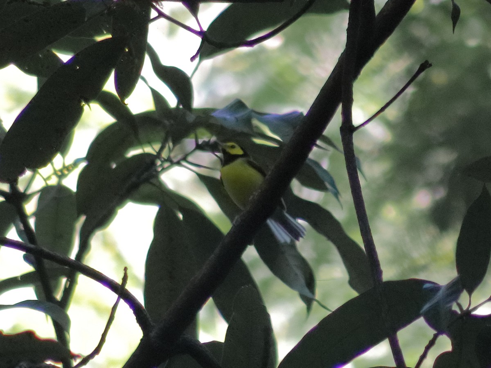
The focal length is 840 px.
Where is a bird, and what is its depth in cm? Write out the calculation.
Position in the image: (248, 184)
Endpoints: (220, 144), (294, 240)
Span in the image = √((294 - 220)² + (240 - 144)²) = 121 px
Physical span ≈ 11.5 cm
Depth = focal length × physical span / span in the image = 840 × 11.5 / 121 = 79.8 cm
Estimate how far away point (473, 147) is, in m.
0.794
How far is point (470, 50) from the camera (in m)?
0.848
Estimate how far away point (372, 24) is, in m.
0.472
